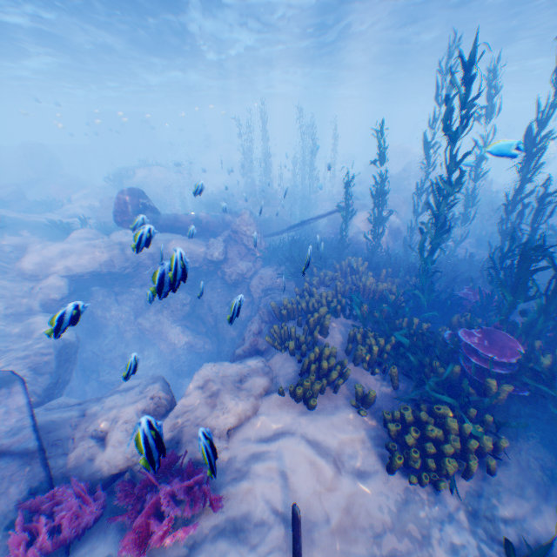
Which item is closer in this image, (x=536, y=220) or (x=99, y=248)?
(x=536, y=220)

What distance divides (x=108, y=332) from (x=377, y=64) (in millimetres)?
33745

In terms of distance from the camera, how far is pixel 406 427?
488 cm

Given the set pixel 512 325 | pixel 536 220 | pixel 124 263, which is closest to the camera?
pixel 512 325

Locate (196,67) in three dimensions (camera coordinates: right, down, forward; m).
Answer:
(-8.49, -21.78, 28.73)

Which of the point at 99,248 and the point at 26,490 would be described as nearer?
the point at 26,490

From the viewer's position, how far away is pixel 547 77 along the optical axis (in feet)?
111

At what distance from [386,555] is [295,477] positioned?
1.54m

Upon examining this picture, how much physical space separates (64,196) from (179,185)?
1103 cm

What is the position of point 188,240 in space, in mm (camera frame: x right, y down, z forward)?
(-4556, -1915, 14086)

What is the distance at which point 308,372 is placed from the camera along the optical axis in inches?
230

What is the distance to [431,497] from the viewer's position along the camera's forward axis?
4516mm

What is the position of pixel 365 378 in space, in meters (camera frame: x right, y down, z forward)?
(1.94, 2.23, 6.25)

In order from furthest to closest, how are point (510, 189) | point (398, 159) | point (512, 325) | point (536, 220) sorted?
point (398, 159) → point (510, 189) → point (536, 220) → point (512, 325)

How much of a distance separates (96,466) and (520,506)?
6871mm

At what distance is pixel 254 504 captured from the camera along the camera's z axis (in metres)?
4.29

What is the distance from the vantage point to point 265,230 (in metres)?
17.5

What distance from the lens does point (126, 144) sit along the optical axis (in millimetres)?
46906

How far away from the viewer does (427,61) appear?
27.1m

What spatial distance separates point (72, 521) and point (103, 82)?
45699mm

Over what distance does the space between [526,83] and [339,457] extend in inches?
2091

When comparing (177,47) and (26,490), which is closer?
(26,490)

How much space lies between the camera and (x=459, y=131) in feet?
20.1
